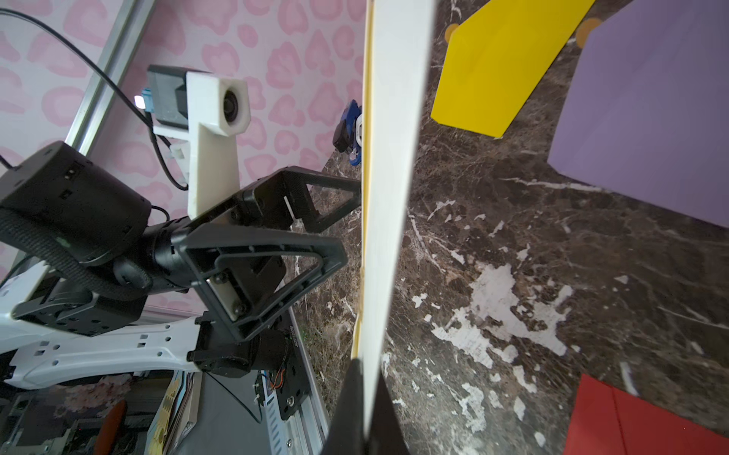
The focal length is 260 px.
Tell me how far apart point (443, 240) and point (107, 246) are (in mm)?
313

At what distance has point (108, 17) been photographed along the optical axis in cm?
40.6

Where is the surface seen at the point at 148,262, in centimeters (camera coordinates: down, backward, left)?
(2.4, -19.2, 16.0)

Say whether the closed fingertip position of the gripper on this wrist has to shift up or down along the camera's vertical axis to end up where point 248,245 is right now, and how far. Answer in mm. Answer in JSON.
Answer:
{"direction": "up", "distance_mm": 42}

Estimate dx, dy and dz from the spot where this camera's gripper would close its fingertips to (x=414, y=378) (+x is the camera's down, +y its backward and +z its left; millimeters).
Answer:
(108, -193, -59)

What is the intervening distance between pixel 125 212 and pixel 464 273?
30.9 cm

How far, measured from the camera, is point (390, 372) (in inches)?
12.28

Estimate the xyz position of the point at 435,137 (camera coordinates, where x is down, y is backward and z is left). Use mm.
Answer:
(-132, -395, -115)

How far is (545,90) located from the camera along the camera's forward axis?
299 millimetres

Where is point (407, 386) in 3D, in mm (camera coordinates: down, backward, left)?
(168, -290, -53)

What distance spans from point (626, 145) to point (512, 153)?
95 mm

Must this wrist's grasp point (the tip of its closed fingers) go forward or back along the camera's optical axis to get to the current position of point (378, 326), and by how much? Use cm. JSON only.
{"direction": "back", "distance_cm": 3.2}

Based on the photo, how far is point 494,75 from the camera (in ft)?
1.17

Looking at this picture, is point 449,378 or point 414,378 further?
point 414,378

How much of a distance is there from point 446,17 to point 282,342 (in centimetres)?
64.0

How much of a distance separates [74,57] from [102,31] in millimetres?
60

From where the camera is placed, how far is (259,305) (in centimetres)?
15.1

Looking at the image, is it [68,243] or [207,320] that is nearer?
[68,243]

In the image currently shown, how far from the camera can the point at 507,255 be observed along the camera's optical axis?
0.27 metres

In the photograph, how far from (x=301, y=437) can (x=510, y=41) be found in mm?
608

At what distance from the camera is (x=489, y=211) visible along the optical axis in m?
0.29

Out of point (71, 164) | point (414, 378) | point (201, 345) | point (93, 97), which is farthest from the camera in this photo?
point (93, 97)

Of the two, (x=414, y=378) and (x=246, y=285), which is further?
(x=414, y=378)

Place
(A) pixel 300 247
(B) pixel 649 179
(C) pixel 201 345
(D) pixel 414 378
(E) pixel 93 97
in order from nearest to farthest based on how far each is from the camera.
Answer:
(A) pixel 300 247
(B) pixel 649 179
(D) pixel 414 378
(C) pixel 201 345
(E) pixel 93 97

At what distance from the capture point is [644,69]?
238mm

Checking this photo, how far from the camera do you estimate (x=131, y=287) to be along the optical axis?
7.78 inches

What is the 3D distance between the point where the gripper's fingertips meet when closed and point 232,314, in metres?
0.09
